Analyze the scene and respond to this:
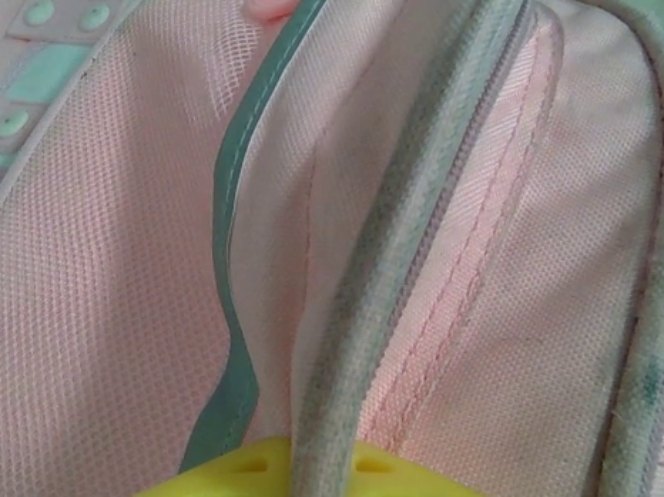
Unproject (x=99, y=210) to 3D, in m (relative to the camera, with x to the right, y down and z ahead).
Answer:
(-0.072, -0.012, 0.170)

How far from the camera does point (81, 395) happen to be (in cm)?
14.6

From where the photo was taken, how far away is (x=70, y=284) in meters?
0.159

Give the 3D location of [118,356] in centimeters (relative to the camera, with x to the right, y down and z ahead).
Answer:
(-5.9, 3.0, 15.0)

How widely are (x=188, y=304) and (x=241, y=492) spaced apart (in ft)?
0.293

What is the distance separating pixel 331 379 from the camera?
0.235 feet

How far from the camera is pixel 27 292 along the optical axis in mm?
159

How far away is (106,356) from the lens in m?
0.151

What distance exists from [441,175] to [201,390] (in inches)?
3.53

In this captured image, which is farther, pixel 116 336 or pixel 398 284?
pixel 116 336

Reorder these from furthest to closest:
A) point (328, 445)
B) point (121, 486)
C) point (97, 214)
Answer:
point (97, 214), point (121, 486), point (328, 445)

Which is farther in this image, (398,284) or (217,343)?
(217,343)

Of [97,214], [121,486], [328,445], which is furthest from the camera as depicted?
[97,214]

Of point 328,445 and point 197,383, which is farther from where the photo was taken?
point 197,383

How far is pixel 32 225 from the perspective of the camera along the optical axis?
0.550ft

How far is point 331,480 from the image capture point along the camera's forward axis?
0.067m

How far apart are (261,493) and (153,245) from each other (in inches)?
4.22

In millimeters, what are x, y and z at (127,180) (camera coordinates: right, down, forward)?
(-64, -21, 173)

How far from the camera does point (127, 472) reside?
133 mm

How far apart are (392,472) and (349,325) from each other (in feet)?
0.075

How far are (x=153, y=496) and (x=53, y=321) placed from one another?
10.3 centimetres

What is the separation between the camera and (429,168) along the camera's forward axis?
3.30 inches
